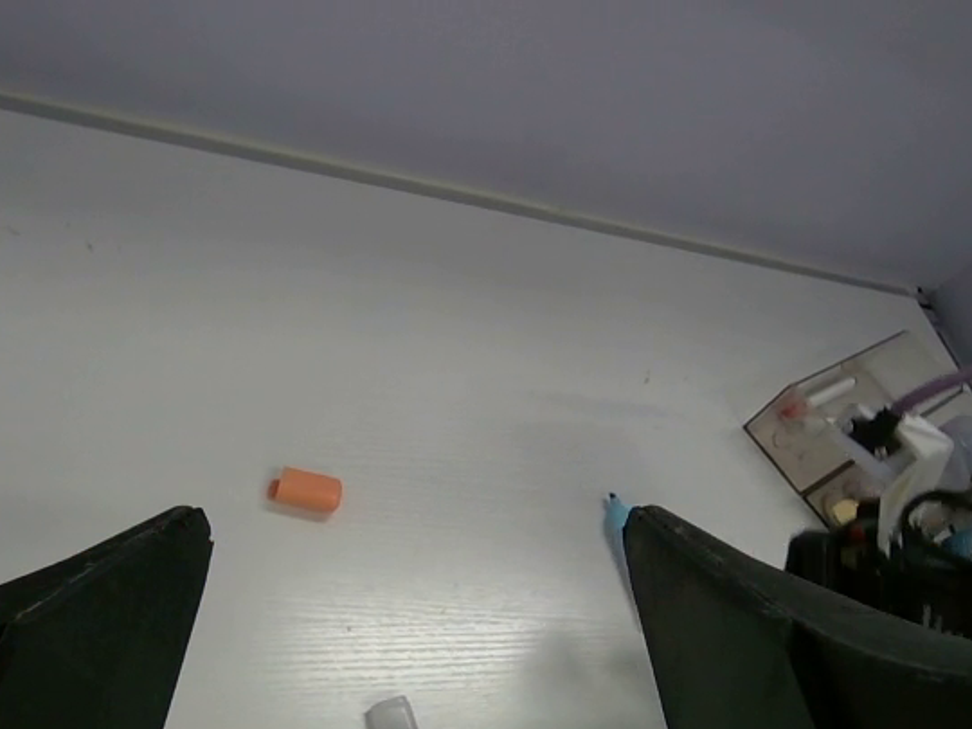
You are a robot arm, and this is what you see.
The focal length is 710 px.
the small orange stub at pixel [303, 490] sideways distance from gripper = 3.2 in to the left.
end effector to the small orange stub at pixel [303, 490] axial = 6.8 in.
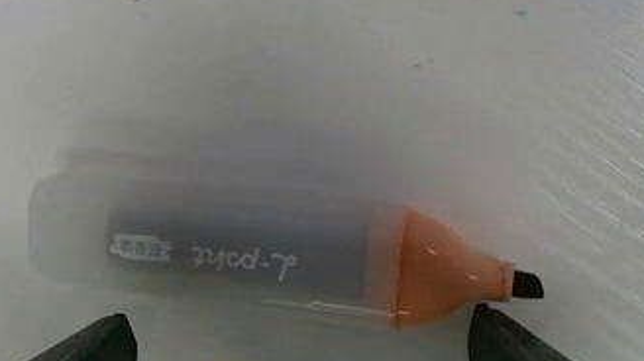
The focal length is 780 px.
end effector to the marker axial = 0.5 in.
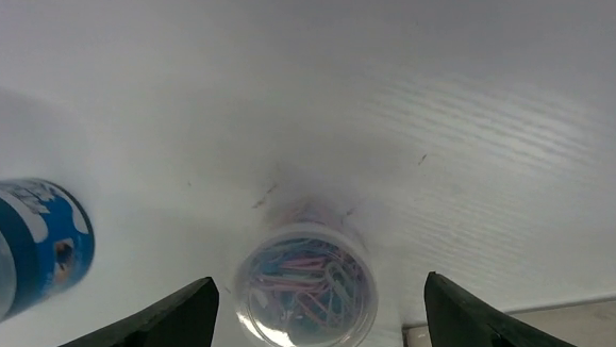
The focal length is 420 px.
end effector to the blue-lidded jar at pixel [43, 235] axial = 1.4 in.
